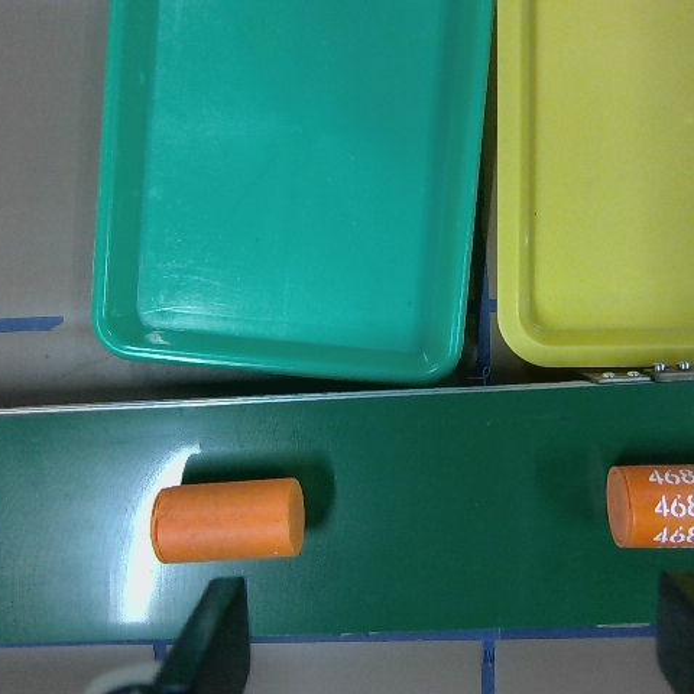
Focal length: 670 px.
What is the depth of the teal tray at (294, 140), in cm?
44.7
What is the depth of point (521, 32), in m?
0.435
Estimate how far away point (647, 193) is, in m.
0.459
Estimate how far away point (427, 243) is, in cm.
46.7
